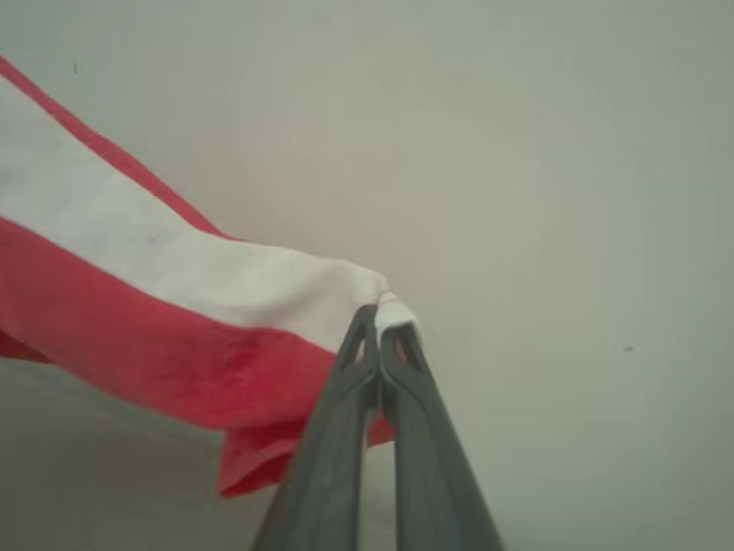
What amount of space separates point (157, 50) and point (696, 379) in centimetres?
58.6

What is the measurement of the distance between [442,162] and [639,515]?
0.438 meters

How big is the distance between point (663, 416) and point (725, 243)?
0.584ft

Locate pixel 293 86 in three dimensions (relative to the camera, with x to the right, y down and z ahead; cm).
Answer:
(-6.1, -16.0, 33.3)

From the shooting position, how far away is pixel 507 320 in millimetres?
346

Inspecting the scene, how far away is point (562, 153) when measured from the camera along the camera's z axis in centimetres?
32.3

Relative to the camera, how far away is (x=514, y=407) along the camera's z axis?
362mm

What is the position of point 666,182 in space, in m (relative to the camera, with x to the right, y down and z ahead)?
(0.267, -0.084, 0.316)

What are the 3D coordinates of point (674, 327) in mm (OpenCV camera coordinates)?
(292, 48, 325)

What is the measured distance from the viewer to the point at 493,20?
1.061 ft

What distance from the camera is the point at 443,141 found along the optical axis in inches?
12.90

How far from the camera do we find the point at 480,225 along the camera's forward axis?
1.094ft

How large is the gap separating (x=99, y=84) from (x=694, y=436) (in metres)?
0.672

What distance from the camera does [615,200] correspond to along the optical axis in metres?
0.321

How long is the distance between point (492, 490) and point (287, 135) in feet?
1.372

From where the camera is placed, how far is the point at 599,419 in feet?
1.155

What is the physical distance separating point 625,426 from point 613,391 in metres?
0.044

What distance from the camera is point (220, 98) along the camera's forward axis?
1.129ft
